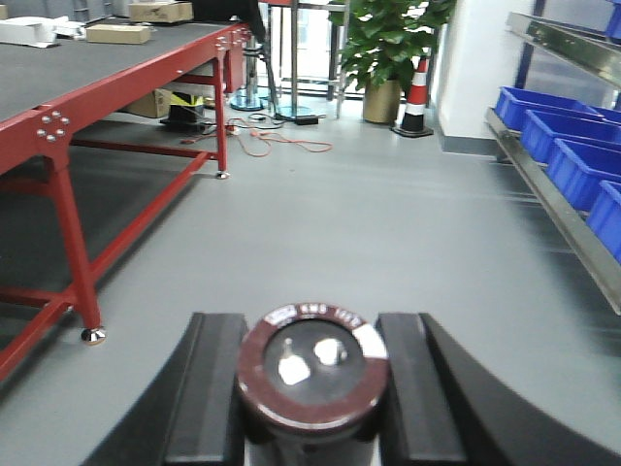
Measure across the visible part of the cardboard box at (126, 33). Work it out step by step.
True span: about 25.4 cm
Edge pixels: (86, 33), (149, 33)
Apparent span = 149 - 86 = 63 px
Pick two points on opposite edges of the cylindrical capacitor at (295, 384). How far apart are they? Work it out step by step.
True span: about 2.8 cm
Edge pixels: (239, 384), (385, 384)
Apparent span = 385 - 239 = 146 px
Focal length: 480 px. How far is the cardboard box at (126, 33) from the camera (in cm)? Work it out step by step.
Distance = focal length * true span / apparent span = 480 * 25.4 / 63 = 193.5 cm
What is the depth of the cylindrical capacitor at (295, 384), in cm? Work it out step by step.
Distance = focal length * true span / apparent span = 480 * 2.8 / 146 = 9.2 cm
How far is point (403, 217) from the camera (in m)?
2.370
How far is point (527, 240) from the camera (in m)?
2.226
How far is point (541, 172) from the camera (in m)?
2.048
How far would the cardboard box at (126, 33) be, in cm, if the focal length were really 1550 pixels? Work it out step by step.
Distance = focal length * true span / apparent span = 1550 * 25.4 / 63 = 624.9 cm
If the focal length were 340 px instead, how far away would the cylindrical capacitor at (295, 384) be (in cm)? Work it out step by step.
Distance = focal length * true span / apparent span = 340 * 2.8 / 146 = 6.5 cm
